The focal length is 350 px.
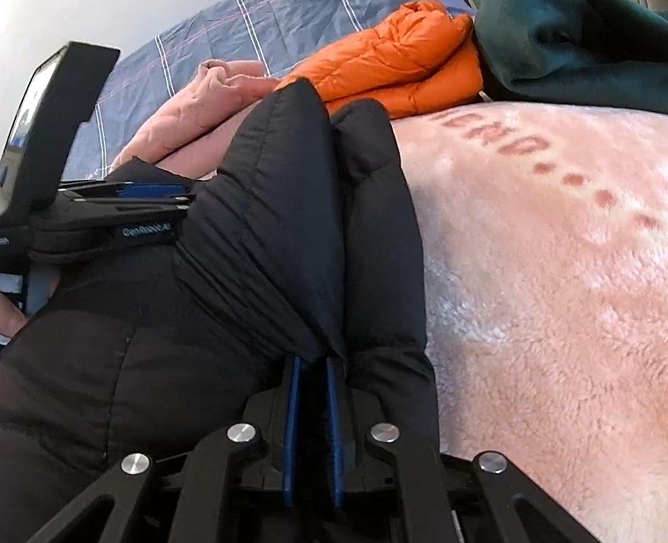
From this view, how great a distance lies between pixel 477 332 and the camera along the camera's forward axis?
11.9cm

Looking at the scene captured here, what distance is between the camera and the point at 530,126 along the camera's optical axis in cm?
19.0

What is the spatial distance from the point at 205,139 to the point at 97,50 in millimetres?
251

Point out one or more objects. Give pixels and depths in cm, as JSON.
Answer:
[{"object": "pink blanket", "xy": [604, 307], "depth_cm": 9.4}, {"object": "black jacket", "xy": [277, 206], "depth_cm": 9.2}]

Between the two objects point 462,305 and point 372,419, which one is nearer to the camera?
point 372,419

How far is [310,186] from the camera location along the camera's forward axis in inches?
3.77

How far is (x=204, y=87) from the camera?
1.052 feet

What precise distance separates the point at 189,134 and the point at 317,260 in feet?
1.125

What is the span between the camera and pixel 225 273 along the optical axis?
0.091 m

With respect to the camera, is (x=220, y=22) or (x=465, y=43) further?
(x=220, y=22)

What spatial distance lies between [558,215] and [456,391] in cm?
8.7

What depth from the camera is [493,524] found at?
0.043m

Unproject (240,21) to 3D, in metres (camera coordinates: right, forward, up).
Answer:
(-0.287, 0.875, 0.799)

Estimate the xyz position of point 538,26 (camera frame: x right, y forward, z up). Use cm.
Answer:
(15.3, 17.7, 18.1)

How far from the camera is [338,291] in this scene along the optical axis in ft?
0.307

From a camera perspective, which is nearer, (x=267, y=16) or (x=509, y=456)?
(x=509, y=456)

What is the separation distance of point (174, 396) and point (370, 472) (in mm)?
48

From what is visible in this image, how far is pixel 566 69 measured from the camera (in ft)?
0.642
